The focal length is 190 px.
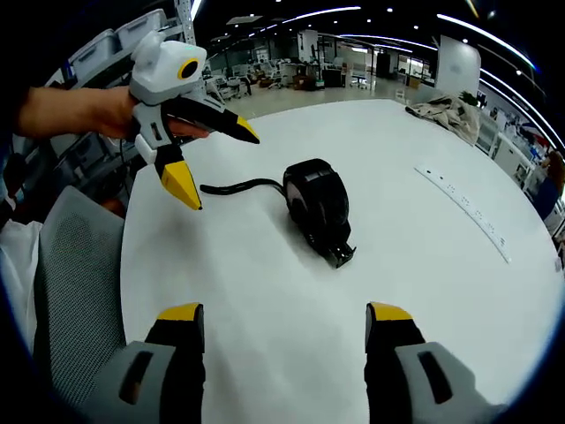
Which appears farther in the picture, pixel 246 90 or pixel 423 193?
pixel 246 90

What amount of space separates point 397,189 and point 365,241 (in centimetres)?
13.4

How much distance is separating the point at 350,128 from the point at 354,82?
5486 mm

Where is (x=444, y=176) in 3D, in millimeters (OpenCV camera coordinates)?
(356, -95, 299)

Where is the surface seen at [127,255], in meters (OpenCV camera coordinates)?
(-0.266, 0.062, 0.226)

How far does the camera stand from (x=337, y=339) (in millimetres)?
149

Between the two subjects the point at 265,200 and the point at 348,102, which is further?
the point at 348,102

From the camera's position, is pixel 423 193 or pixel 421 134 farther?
pixel 421 134

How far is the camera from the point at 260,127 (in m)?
0.471

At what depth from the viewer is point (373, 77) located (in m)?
4.020

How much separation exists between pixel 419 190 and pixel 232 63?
5.696m

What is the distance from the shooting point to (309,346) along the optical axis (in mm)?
147

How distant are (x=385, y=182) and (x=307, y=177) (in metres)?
0.192

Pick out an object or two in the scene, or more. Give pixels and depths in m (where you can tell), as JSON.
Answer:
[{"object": "black tape measure", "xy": [320, 208], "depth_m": 0.172}, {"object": "grey mesh chair", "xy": [79, 292]}]

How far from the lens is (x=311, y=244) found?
0.686 ft

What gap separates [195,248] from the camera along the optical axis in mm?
230

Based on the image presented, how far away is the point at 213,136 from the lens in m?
0.471

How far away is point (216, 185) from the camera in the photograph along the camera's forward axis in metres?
0.315
